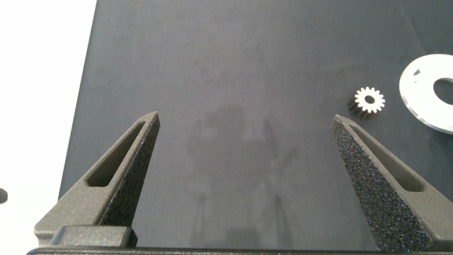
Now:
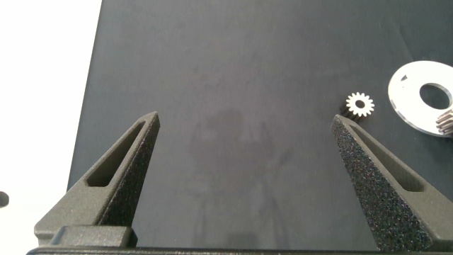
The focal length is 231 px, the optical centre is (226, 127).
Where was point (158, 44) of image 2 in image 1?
[156, 36]
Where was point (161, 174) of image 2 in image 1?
[159, 172]
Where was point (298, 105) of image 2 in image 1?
[303, 100]
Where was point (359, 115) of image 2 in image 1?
[369, 111]
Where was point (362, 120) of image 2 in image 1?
[372, 116]
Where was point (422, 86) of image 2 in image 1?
[435, 81]
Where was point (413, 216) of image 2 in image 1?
on the gripper
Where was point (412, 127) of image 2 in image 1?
[424, 124]
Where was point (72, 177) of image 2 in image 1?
[66, 175]
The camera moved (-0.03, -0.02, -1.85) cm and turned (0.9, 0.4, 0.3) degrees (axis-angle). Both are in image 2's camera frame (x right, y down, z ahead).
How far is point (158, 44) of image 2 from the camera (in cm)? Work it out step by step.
In image 1: (156, 36)
Lens distortion: small
Without the rotation = (156, 36) rotated by (-0.9, -0.4, -0.3) degrees = (154, 40)
Shift in x = 154 - 158 = -4 px, too small to triangulate
Depth ≈ 45.1 cm
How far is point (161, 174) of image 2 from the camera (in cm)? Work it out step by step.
In image 1: (159, 172)
Lens distortion: small
Without the rotation = (159, 172) rotated by (-0.9, -0.4, -0.3) degrees = (157, 176)
Shift in x = 157 - 161 = -4 px, too small to triangulate
Depth ≈ 35.6 cm
